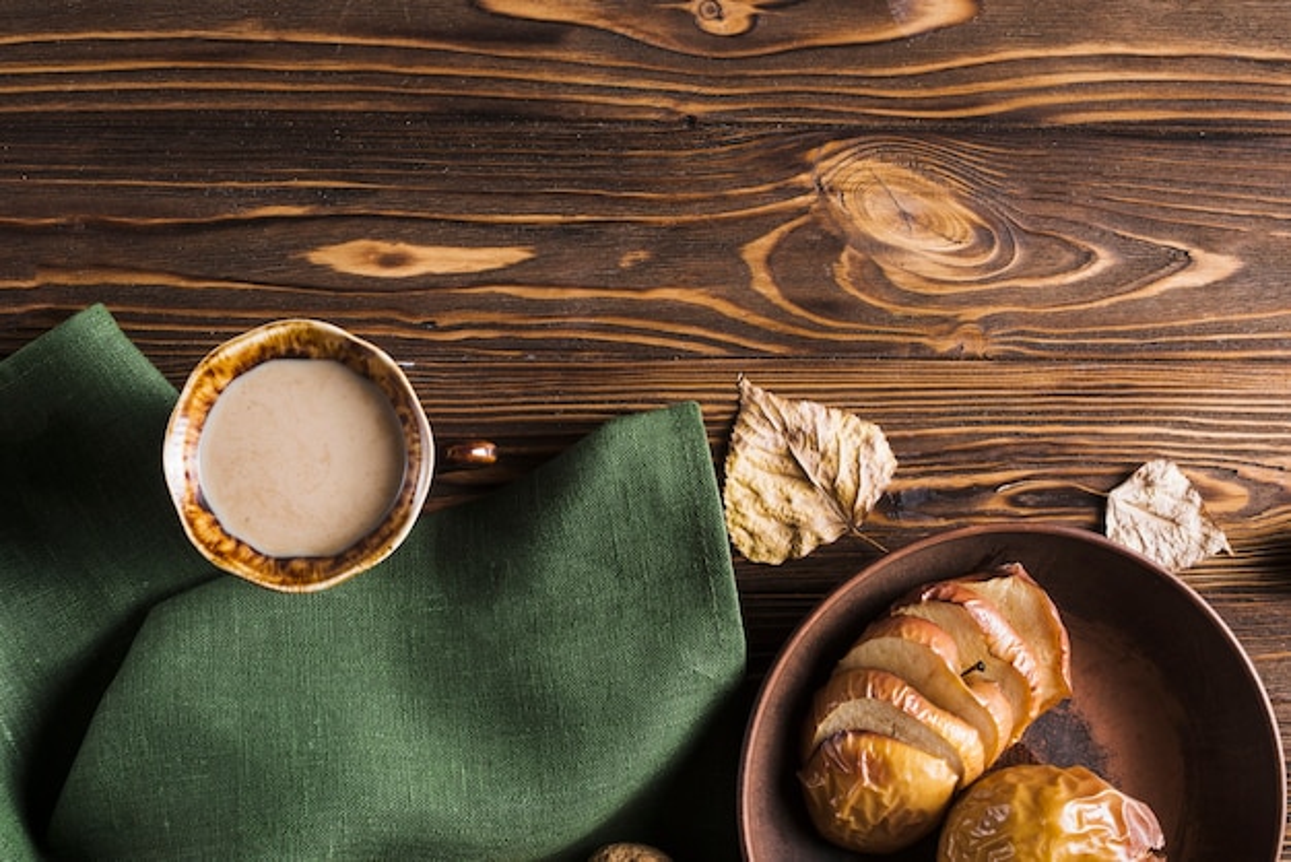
In this image, the depth of the baked apple at 931,706 is roughly 67.8 cm.
The speckled glaze mug is approximately 8.3 cm in width.
As the crow flies, the sliced baked apple at 894,718 to the speckled glaze mug at 298,456 is 20.4 cm.
